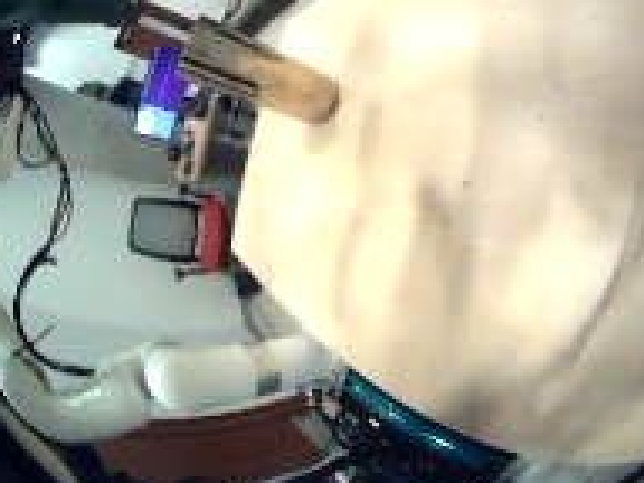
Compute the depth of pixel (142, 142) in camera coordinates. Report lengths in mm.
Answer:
1937 millimetres
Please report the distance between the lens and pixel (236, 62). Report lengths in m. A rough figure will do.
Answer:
0.29 metres
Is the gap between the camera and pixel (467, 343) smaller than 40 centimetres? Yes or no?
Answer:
Yes
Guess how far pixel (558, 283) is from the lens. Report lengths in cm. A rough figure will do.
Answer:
19 centimetres
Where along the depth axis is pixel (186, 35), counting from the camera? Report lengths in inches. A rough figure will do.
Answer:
98 inches
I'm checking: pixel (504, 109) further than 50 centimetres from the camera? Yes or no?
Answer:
No
